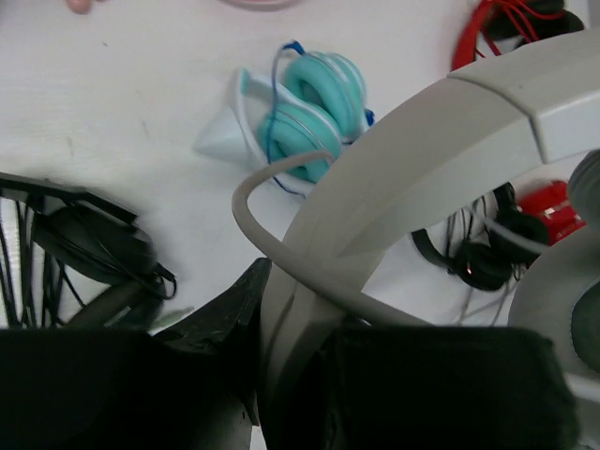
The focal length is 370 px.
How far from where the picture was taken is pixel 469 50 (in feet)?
1.513

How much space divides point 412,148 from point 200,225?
325mm

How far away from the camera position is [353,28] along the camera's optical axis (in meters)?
0.428

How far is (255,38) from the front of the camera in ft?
1.245

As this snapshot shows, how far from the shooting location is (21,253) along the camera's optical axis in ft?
0.977

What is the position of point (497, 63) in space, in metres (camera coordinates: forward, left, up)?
(0.066, -0.036, 0.030)

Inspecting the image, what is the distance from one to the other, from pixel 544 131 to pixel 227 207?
33.8 centimetres

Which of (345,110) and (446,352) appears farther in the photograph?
(345,110)

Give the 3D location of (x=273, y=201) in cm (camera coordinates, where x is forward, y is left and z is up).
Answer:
(39.6, 2.9, 2.9)

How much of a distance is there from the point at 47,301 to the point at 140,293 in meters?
0.096

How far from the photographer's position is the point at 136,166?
0.340 meters

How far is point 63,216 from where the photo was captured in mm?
266

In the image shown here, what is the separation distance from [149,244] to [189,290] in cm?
7.7

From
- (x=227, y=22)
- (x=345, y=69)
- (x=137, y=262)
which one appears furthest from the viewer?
(x=227, y=22)

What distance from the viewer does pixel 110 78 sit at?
0.327 metres

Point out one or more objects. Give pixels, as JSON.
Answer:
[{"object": "padded band", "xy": [441, 159]}]

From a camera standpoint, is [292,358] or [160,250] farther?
[160,250]

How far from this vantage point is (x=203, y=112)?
36.2 cm
